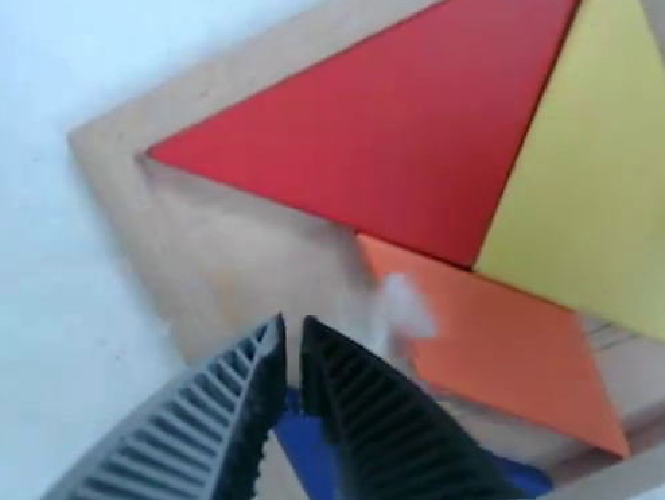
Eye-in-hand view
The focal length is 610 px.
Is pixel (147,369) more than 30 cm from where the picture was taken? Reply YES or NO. NO
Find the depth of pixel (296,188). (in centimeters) Roughly 12.6 cm
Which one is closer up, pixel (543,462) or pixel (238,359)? Pixel (238,359)
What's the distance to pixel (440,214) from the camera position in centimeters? Roughly 12.7 cm
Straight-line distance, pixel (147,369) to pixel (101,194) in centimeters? Roughly 4.1 cm
